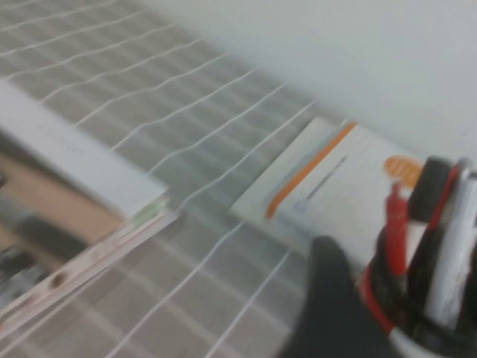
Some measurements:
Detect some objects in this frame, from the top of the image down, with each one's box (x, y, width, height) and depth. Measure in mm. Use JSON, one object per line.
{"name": "open cardboard box", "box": [0, 81, 176, 255], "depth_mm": 332}
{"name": "white box", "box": [0, 81, 177, 255], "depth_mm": 359}
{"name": "white box", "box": [231, 119, 191, 152], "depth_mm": 443}
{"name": "black plastic part", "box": [408, 157, 44, 65], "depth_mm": 275}
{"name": "red pen", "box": [385, 182, 23, 107], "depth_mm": 263}
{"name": "black plastic part", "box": [370, 230, 107, 128], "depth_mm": 251}

